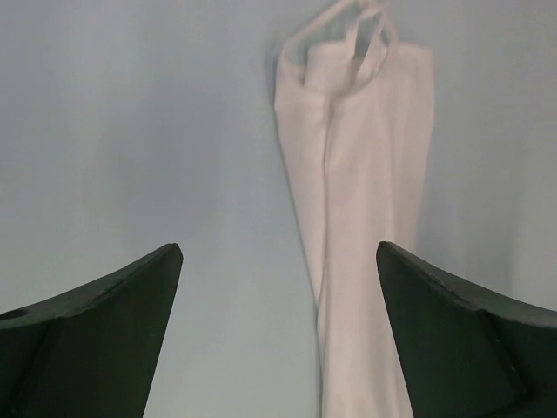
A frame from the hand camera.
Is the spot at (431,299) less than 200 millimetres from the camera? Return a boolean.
true
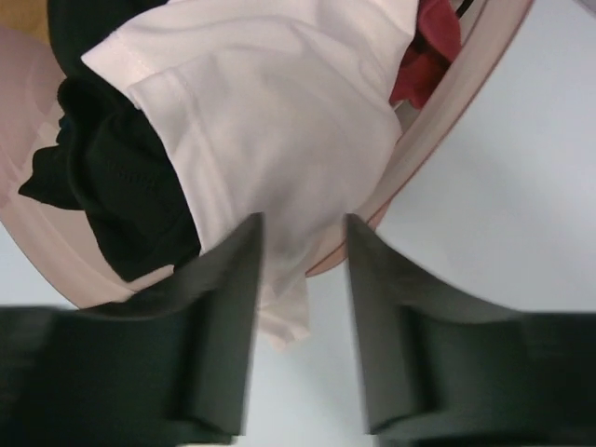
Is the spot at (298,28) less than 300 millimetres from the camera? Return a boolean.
true
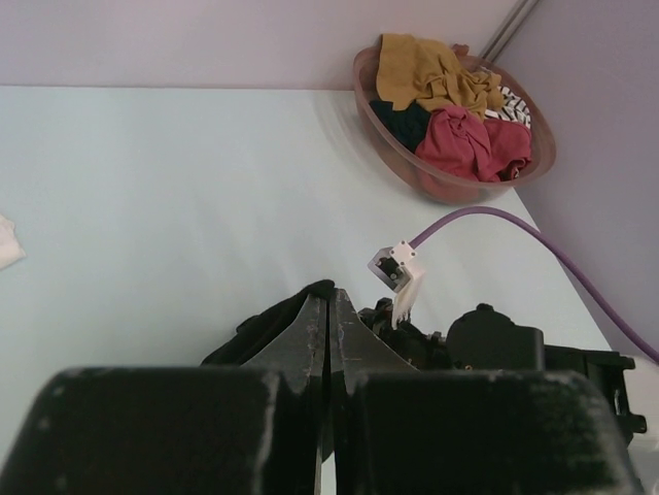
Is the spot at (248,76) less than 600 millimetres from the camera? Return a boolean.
false
